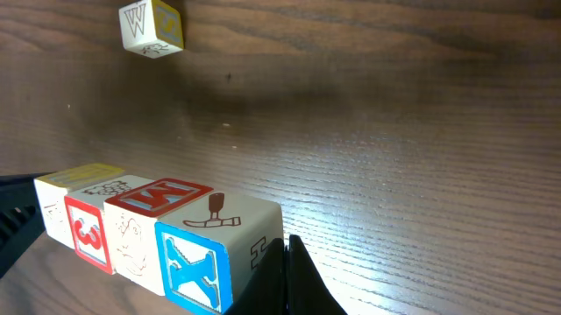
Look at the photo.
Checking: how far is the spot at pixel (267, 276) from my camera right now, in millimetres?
67 millimetres
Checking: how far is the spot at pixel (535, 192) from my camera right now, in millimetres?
150 millimetres
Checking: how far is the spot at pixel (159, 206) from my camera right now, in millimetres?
99 millimetres
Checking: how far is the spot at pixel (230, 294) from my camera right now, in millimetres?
81 millimetres
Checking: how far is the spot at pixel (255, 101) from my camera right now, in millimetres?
202 millimetres
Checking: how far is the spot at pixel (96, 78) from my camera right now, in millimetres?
253 millimetres
